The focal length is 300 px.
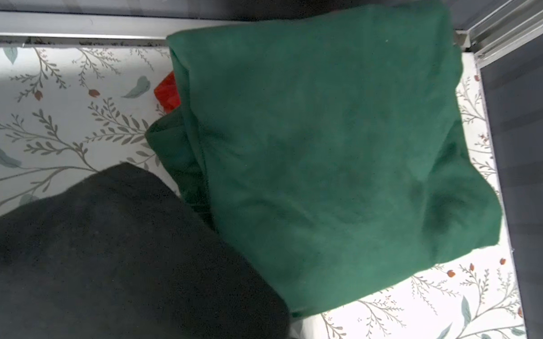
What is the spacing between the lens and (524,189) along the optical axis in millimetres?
378

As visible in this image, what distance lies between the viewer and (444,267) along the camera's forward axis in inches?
12.61

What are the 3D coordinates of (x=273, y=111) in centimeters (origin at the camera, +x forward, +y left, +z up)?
(21.9, -0.2, 3.8)

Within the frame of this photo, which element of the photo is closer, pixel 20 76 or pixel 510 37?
pixel 20 76

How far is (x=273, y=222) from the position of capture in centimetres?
20.8

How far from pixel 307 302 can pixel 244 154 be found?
108 mm

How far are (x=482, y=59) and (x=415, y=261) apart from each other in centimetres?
32.8

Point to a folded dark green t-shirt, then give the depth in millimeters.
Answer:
(329, 151), 219 millimeters

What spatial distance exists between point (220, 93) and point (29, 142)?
6.99 inches

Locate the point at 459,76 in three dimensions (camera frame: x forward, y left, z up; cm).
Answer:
(26.2, -16.1, 7.4)

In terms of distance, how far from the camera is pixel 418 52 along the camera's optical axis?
0.803 feet

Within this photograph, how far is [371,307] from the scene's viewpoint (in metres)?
0.296

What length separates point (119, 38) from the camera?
29.1 cm

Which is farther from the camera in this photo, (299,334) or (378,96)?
(299,334)

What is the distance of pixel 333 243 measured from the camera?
0.207 metres

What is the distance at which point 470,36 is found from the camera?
16.04 inches

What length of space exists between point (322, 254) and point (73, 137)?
0.751 feet

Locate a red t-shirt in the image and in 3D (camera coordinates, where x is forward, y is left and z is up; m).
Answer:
(167, 93), at (0.271, 0.092, 0.063)

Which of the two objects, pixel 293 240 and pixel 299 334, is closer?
pixel 293 240
